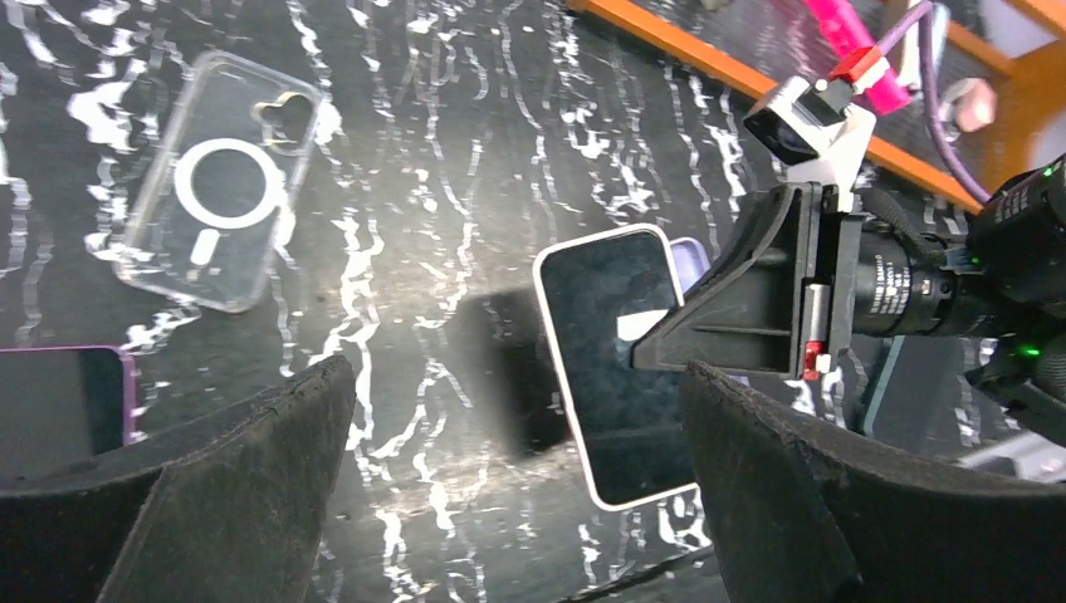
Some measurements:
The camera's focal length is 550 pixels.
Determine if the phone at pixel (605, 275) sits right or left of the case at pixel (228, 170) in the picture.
right

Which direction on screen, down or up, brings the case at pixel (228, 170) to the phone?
down

